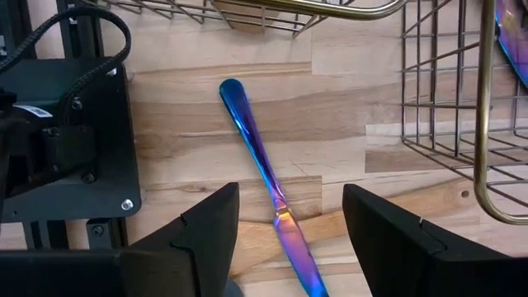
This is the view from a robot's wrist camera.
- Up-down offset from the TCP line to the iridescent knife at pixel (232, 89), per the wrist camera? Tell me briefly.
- Looks like 2.6 centimeters up.
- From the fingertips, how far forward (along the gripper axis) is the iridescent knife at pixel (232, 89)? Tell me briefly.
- 13.8 centimeters or so.
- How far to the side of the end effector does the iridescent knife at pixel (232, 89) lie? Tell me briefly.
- For the iridescent knife at pixel (232, 89): 4.0 centimeters left.
